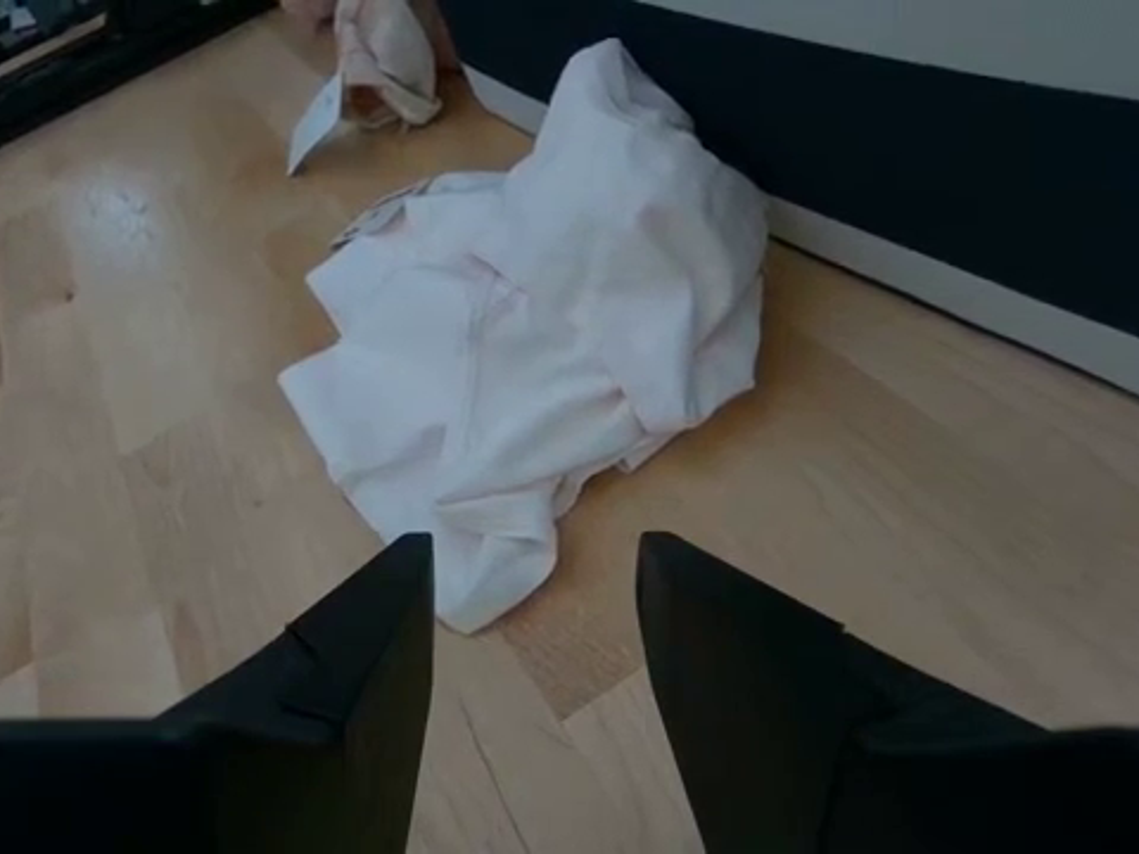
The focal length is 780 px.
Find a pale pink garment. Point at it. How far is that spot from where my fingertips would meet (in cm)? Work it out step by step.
Where the fingertips would meet: at (537, 563), depth ≈ 10.9 cm
Pale pink garment: at (525, 333), depth ≈ 21.7 cm
Ahead = object depth − fingertip depth = 21.7 − 10.9 = 10.8 cm
Right of the fingertips ≈ 0.7 cm
Down from the fingertips ≈ -4.6 cm
Total distance = √(ahead² + right² + down²) = √(10.8² + 0.7² + (-4.6)²) = 11.8 cm
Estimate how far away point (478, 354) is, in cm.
22.1
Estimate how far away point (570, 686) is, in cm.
19.1
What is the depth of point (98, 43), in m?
0.56
